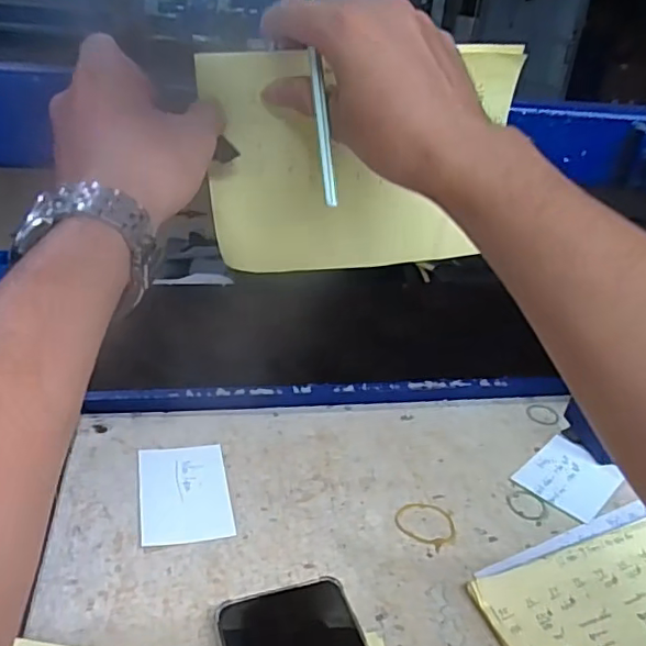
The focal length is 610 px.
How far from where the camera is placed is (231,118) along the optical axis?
1.290 feet

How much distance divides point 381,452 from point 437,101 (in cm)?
29.5

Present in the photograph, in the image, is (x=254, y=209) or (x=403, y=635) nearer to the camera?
(x=403, y=635)

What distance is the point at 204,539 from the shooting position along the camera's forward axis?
0.410 meters

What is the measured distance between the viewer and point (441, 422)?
0.552 m

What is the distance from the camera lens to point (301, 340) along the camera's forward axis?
1.626 metres

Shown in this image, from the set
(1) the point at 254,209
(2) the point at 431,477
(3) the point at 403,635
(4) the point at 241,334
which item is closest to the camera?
(3) the point at 403,635

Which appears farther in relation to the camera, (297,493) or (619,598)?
(297,493)

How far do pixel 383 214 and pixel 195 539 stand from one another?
0.258m

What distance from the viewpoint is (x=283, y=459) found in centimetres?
48.9

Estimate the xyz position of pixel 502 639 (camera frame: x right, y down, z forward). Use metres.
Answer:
(0.106, 0.186, 0.361)

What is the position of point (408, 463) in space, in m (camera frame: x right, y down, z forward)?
(0.069, 0.114, 0.498)

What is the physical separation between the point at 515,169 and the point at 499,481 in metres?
0.285

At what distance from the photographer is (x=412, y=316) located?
1.580 m

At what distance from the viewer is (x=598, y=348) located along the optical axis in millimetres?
262

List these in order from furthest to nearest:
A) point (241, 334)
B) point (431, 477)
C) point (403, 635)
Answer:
point (241, 334) → point (431, 477) → point (403, 635)

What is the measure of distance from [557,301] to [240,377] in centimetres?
138.4

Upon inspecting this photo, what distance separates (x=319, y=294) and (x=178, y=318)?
368mm

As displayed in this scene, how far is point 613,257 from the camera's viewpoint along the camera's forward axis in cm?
26.3

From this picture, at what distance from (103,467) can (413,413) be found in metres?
0.266

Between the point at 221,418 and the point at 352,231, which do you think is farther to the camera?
the point at 221,418

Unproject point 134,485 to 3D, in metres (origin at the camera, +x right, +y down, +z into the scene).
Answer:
(-0.137, 0.118, 0.446)

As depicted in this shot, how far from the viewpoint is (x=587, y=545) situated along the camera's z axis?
42.3 centimetres
